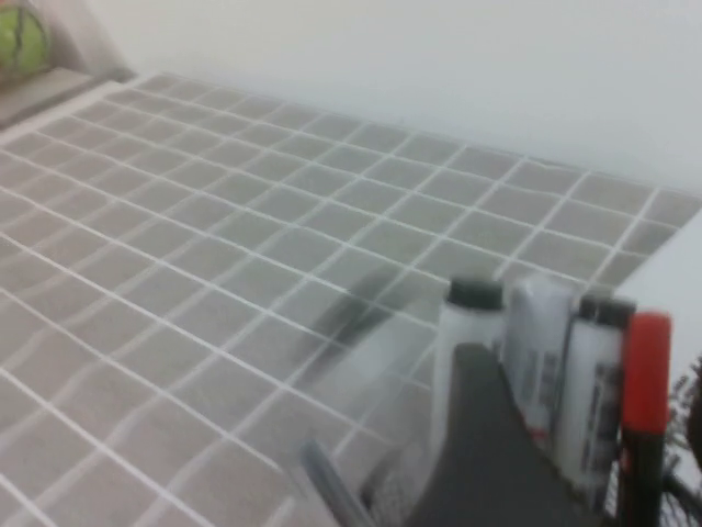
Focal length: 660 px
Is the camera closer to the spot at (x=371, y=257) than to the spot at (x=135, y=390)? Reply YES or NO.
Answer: NO
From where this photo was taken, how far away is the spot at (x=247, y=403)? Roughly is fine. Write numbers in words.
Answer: three hundred seventy millimetres
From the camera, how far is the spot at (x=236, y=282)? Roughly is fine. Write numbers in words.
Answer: four hundred sixty-seven millimetres
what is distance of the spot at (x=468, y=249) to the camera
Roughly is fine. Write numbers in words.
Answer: four hundred sixty-three millimetres
